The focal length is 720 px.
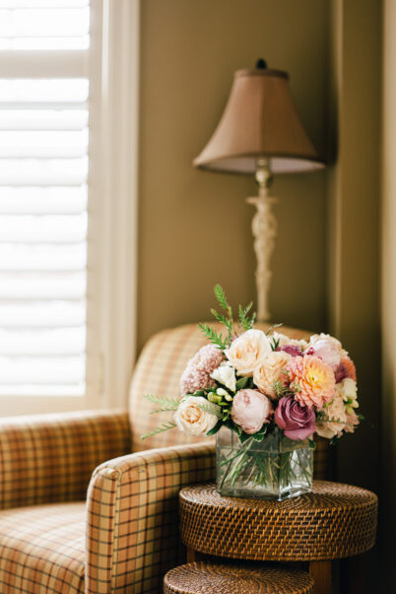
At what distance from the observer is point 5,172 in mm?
2556

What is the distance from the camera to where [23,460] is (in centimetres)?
207

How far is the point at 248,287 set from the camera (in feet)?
8.29

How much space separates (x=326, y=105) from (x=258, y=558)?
1601 mm

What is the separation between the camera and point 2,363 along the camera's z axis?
8.42ft

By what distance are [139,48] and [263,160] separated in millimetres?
652

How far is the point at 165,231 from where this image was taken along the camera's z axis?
2.55 m

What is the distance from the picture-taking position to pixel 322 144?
2493mm

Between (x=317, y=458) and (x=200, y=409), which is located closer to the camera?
(x=200, y=409)

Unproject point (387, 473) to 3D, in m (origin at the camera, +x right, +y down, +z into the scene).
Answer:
(0.55, 0.52, 2.11)

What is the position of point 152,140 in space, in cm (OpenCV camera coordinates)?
(-16, -55, 255)

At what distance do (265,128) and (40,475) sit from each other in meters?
1.22

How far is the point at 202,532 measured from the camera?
5.06 ft

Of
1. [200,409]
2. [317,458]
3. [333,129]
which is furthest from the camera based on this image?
[333,129]

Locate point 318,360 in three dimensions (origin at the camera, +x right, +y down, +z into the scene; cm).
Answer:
(25, 13, 150)

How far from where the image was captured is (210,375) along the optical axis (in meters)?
1.57

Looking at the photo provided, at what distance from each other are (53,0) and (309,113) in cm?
99

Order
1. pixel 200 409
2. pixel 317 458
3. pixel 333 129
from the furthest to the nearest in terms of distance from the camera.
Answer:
pixel 333 129 > pixel 317 458 > pixel 200 409

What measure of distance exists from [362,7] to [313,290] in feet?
3.01

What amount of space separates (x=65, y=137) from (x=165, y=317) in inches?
28.7

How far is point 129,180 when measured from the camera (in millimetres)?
2524

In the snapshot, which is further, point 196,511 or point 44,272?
point 44,272

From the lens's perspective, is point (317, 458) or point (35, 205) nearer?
point (317, 458)
